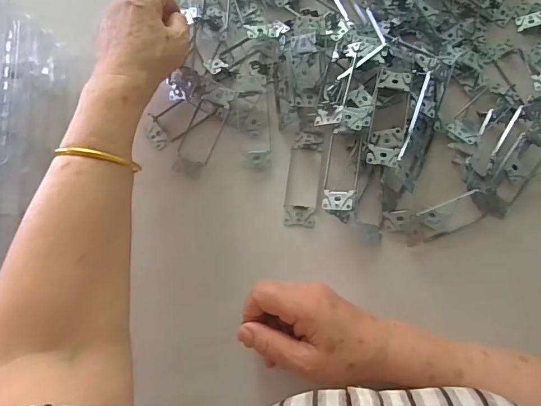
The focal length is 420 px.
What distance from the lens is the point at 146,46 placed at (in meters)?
0.38

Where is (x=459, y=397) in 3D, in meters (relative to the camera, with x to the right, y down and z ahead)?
(0.129, 0.131, 0.286)

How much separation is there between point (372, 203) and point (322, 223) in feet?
0.19

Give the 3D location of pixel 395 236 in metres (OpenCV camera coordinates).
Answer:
(0.133, 0.035, 0.438)

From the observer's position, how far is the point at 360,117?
1.394ft

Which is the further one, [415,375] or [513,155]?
[513,155]

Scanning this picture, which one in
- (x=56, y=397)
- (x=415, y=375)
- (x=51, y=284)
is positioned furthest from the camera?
(x=415, y=375)

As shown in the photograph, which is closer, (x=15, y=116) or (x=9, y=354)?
(x=9, y=354)

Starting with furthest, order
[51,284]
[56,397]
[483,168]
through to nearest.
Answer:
[483,168], [51,284], [56,397]

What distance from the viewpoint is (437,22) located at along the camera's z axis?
46.2cm

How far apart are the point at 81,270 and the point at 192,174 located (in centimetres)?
17.8

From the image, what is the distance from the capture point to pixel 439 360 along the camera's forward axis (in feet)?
1.19

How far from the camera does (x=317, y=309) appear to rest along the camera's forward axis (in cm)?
37.1

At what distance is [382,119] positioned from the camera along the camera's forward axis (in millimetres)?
468

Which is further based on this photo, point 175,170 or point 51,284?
point 175,170

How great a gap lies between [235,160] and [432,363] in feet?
0.93

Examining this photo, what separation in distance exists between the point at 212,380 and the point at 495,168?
36.3 centimetres

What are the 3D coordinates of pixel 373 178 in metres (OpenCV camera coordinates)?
(0.114, -0.027, 0.455)

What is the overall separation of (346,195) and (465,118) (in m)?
0.17

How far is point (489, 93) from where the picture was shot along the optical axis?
0.45 meters

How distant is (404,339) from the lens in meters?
0.38

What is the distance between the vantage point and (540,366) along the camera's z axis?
1.180 feet

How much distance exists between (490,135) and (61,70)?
49.0 centimetres
